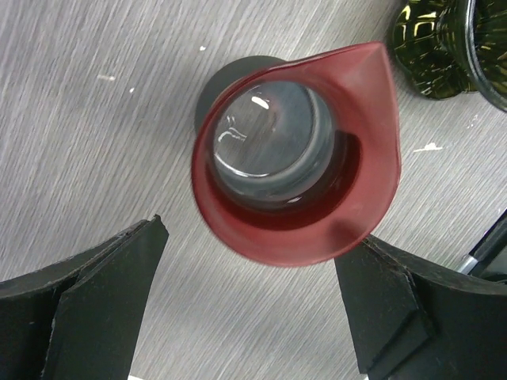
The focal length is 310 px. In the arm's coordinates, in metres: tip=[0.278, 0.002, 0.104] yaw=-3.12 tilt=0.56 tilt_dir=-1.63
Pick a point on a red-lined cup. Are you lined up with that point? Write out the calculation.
Red-lined cup: at (293, 158)
Spot straight below the gripper: (242, 178)
Offset right in the image ≈ 0.039 m
Offset up in the image ≈ 0.014 m
Image right, in the arm's axes = (cos(yaw), sin(yaw)) = (cos(-3.12), sin(-3.12)) = (-1.000, -0.022)
Image up, in the arm's axes = (-sin(yaw), cos(yaw)) = (0.022, -1.000)
Move = offset right * image right + offset up * image up = 0.039 * (-1.000, -0.022) + 0.014 * (0.022, -1.000) = (-0.039, -0.015) m
New position = tip + move = (0.278, 0.002) + (-0.039, -0.015) = (0.239, -0.013) m
Length of the move = sqrt((-0.039)^2 + (-0.015)^2) = 0.042 m
Lined up (within 0.02 m)? 0.042 >= 0.02, so no
